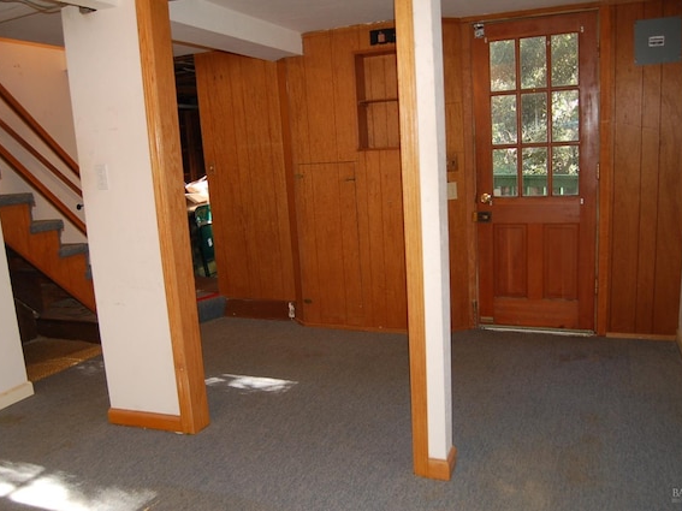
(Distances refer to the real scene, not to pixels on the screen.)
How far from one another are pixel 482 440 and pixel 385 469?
1.75ft

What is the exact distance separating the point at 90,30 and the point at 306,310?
9.04 feet

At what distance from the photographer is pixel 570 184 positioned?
4.25 metres

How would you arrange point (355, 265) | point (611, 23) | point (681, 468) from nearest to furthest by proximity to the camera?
point (681, 468) < point (611, 23) < point (355, 265)

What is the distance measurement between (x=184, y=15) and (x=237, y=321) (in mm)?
2716

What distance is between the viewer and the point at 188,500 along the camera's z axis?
253 cm

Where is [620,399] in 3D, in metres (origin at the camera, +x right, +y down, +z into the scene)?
(1.50, 0.78, 3.27)

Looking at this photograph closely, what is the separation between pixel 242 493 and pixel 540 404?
65.8 inches

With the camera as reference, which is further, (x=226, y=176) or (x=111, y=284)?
(x=226, y=176)

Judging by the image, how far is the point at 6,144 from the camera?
4.87 metres

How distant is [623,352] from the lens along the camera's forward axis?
13.0ft

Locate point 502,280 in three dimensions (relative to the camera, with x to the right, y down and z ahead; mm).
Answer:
(1207, 189, 4528)

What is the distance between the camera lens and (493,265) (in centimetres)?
452

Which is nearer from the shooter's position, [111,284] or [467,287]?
[111,284]

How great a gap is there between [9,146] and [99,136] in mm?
2417

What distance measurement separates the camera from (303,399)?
3.51 m

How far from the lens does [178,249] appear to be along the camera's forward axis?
9.97 feet

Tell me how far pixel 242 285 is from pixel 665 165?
3.41 m

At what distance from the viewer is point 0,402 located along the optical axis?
358 centimetres

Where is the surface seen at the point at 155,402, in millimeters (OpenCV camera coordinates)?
(-997, 790, 3216)

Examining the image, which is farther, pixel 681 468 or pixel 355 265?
pixel 355 265

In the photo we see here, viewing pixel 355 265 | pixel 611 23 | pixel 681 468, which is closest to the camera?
pixel 681 468

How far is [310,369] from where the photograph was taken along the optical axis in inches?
157
